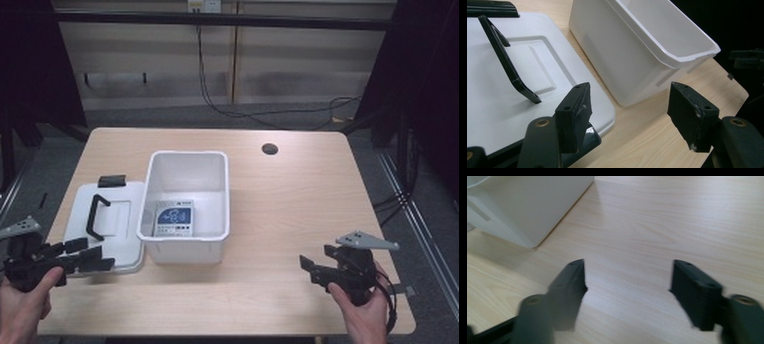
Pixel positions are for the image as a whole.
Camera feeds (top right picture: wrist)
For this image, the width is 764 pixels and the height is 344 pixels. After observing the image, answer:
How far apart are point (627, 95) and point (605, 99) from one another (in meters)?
0.034

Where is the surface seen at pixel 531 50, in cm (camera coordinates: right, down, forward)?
(-12.0, -4.8, 21.7)

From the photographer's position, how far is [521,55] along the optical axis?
0.205 m

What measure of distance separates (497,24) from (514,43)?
37 millimetres

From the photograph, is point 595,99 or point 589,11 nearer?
point 595,99

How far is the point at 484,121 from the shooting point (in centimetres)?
14.3

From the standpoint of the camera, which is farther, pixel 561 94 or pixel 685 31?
pixel 685 31

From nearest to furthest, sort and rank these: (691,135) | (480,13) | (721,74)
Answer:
(691,135) → (480,13) → (721,74)

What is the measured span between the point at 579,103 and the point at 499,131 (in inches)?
4.62

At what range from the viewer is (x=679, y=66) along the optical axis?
17.0 cm

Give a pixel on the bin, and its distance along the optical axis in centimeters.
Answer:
(635, 52), 19.6 centimeters

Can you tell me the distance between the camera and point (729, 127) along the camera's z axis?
2.47 inches

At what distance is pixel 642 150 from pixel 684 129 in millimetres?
164

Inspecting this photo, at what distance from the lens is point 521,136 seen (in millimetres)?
149

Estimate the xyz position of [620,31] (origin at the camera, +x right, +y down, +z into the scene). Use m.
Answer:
(0.007, -0.072, 0.207)

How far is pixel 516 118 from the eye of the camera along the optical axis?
15.6 cm

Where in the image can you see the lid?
[509,87]

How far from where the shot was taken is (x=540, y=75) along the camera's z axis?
19.9cm

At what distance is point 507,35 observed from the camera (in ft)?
0.688
